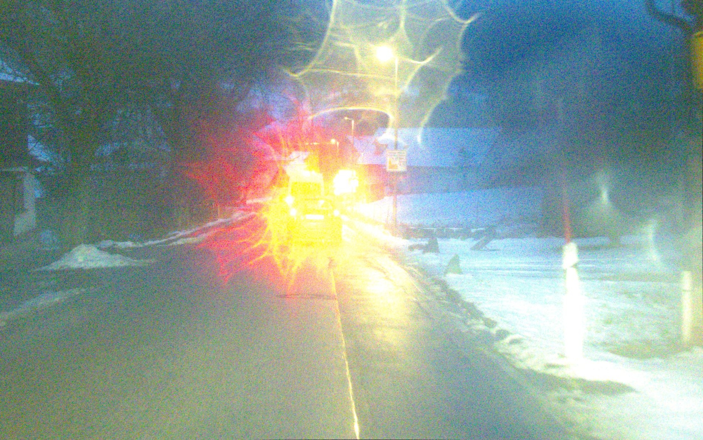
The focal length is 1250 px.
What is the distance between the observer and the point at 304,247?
37.0m

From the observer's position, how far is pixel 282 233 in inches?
1450

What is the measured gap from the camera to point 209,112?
67043 mm

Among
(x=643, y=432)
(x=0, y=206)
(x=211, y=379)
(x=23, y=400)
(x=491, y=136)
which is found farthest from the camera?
(x=0, y=206)

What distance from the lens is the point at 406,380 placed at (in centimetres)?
1075

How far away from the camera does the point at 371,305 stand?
18191 millimetres

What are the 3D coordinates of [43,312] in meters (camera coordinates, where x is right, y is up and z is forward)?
(-4.29, -1.35, 17.57)

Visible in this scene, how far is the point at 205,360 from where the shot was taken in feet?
39.2

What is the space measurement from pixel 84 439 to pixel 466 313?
901 cm

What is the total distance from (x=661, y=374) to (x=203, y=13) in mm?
21938

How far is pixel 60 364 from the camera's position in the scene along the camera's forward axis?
12186mm

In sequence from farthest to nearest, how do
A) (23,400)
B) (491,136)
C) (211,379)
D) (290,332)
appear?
(290,332), (491,136), (211,379), (23,400)

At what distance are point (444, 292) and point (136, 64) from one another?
41.8 feet

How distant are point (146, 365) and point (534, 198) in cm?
387

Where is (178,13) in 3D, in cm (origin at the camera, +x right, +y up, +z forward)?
(-421, 496, 3106)

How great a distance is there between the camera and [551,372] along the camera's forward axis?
36.6ft

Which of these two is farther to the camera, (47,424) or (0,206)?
(0,206)

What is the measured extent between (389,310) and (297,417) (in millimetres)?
8340

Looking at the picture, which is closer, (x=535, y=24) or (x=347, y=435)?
(x=347, y=435)

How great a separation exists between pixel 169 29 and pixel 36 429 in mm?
22506

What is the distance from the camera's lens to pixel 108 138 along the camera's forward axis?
27.9 m

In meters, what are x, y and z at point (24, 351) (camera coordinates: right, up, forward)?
(-3.35, -1.39, 12.93)

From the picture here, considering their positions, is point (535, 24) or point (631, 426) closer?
point (631, 426)
